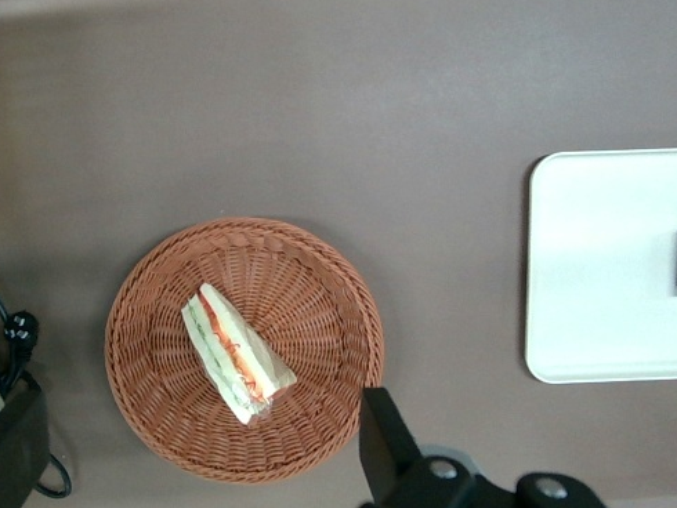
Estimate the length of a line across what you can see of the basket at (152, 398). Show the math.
True size ≈ 29.4 cm
Edge pixels: (184, 470), (301, 229)
Size in the image = √((301 - 184)² + (470 - 229)²) = 268 px
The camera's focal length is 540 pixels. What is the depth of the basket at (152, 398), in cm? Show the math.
Depth = focal length × true size / size in the image = 540 × 29.4 / 268 = 59.2 cm
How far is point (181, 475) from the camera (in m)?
0.64
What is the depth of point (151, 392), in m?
0.60
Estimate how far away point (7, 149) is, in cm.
59.3
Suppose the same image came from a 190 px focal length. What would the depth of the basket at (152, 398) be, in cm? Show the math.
Depth = focal length × true size / size in the image = 190 × 29.4 / 268 = 20.8 cm
